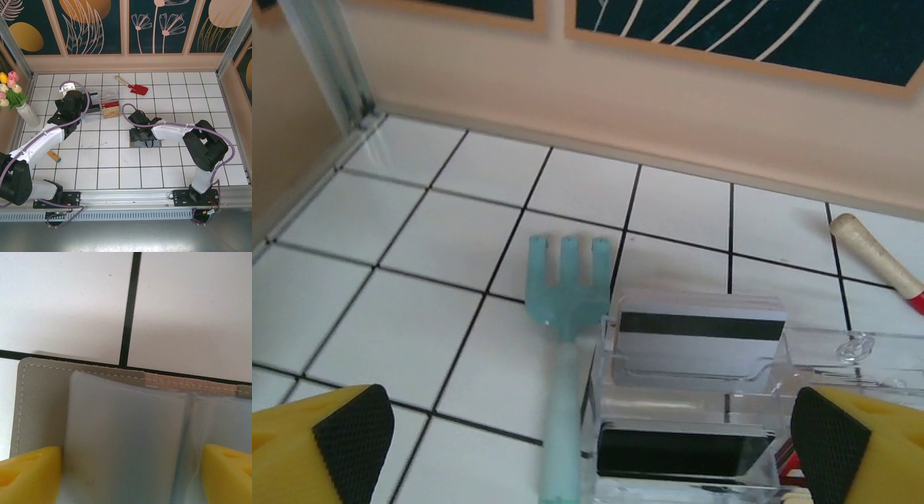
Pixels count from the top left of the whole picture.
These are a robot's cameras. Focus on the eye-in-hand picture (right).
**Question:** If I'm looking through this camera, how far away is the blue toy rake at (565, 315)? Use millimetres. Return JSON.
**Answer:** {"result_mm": 307}

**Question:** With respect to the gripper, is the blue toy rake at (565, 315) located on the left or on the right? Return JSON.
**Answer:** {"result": "left"}

